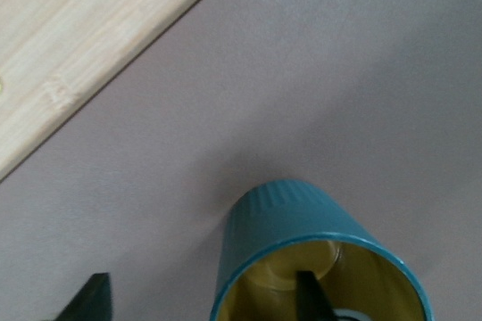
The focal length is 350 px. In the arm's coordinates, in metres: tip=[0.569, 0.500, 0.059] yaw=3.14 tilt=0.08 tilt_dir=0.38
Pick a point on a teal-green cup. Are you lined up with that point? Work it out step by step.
Teal-green cup: at (290, 229)
Where the gripper would land: (215, 236)
Offset right in the image ≈ 0.038 m
Offset up in the image ≈ 0.035 m
Image right, in the arm's axes = (cos(yaw), sin(yaw)) = (cos(3.14), sin(3.14)) = (-1.000, 0.002)
Image up, in the arm's axes = (-sin(yaw), cos(yaw)) = (-0.002, -1.000)
Move = offset right · image right + offset up · image up = 0.038 · (-1.000, 0.002) + 0.035 · (-0.002, -1.000) = (-0.038, -0.035) m
Goal = tip + move = (0.569, 0.500) + (-0.038, -0.035) = (0.531, 0.465) m
Distance to move = √((-0.038)² + (-0.035)²) = 0.052 m
Lined up (within 0.02 m)? 0.052 ≥ 0.02, so no
